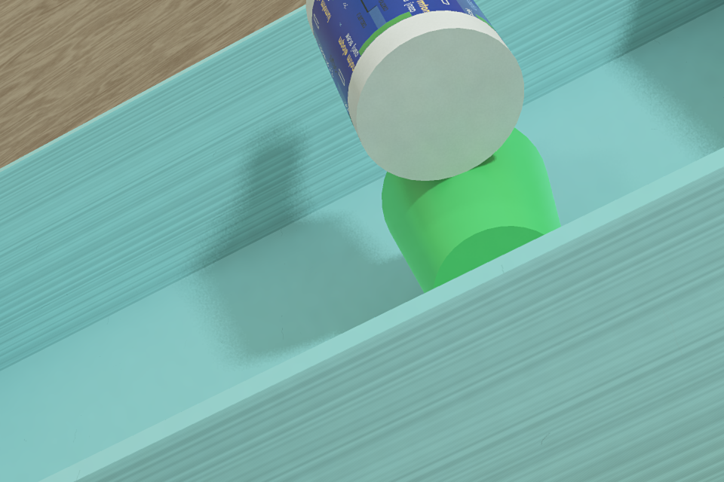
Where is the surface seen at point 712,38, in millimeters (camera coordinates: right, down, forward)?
(200, -116, 624)

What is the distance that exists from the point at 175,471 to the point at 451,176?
19.9cm

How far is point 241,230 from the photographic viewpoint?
698 mm

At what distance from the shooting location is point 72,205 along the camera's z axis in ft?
2.239

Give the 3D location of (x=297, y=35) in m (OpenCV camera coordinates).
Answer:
(-0.038, -0.122, 0.647)

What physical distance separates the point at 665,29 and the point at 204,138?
287mm

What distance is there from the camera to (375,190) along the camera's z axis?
0.676m

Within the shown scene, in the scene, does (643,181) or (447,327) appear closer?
(447,327)

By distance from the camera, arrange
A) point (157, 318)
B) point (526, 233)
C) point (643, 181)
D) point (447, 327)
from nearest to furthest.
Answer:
1. point (447, 327)
2. point (526, 233)
3. point (643, 181)
4. point (157, 318)

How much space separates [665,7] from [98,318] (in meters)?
0.408

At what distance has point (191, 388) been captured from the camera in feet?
1.889

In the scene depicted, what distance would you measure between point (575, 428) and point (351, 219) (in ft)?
1.202

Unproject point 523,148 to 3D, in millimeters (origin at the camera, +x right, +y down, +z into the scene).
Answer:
(71, -41, 484)

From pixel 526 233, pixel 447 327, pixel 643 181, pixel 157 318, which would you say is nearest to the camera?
pixel 447 327

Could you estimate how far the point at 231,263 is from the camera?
2.266ft

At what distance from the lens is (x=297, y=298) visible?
60.4cm

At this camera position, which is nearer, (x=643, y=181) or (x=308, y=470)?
(x=308, y=470)

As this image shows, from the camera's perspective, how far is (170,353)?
624 millimetres

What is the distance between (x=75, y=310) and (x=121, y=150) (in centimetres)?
11.7

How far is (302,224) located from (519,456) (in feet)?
1.304

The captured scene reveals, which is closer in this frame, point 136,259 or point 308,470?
point 308,470

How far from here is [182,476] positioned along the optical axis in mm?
300

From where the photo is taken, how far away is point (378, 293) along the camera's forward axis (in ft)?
1.848
